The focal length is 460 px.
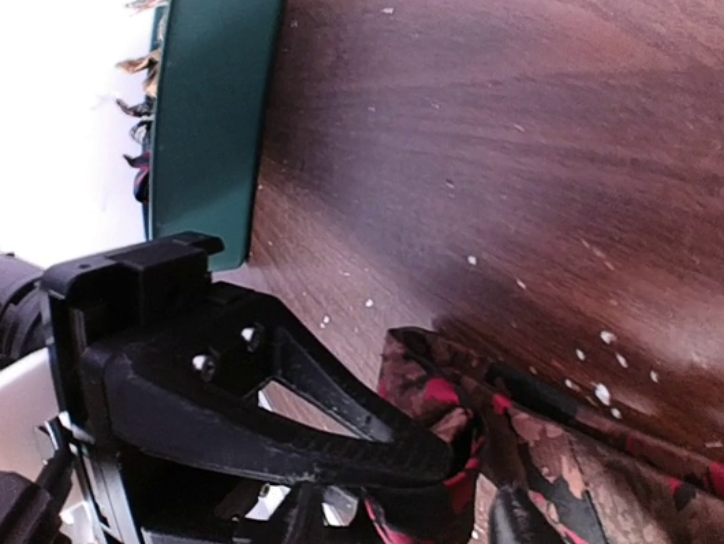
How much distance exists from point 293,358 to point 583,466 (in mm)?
85

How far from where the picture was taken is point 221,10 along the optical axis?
267mm

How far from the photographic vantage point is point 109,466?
10.4 centimetres

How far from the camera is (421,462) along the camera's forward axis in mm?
99

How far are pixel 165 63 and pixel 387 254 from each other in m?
0.205

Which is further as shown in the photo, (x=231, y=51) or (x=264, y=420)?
(x=231, y=51)

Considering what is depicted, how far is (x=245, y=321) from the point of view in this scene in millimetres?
132

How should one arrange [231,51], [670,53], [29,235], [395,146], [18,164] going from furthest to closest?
[29,235] → [18,164] → [231,51] → [395,146] → [670,53]

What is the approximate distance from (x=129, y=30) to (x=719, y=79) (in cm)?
72.0

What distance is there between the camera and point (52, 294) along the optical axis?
0.325 ft

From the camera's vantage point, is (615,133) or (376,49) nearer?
(615,133)

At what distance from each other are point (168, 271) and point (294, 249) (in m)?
0.165

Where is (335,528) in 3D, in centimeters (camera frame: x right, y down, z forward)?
(-0.8, 6.6, 10.8)

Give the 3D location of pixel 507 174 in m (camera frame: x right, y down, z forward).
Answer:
(0.043, -0.029, 0.132)

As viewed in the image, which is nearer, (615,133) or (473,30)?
(615,133)

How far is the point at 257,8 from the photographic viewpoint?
0.919ft

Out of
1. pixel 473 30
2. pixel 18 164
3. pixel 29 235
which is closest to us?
pixel 473 30

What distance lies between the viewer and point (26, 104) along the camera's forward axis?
532mm

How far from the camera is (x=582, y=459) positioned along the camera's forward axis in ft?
0.326

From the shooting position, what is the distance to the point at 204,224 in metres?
0.348

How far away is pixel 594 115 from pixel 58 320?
0.481ft

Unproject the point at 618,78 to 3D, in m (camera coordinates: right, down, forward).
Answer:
(0.062, -0.047, 0.095)

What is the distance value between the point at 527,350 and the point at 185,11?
0.281m
